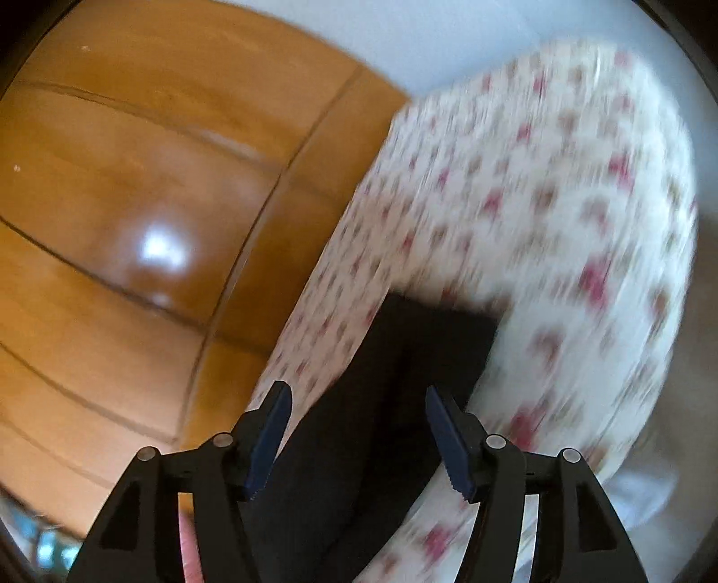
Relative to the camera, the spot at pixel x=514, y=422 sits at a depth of 13.1 cm.
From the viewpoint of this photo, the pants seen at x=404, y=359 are 23.0 cm away.
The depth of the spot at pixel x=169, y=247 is 48.2 cm.
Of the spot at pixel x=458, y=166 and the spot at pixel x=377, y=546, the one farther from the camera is the spot at pixel x=458, y=166.
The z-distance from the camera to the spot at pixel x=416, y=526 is 14.5 cm.
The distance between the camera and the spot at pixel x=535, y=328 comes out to 14.2 cm.
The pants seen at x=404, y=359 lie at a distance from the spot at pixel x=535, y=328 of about 11.6 cm.
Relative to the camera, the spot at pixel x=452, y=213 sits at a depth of 25.6 cm.
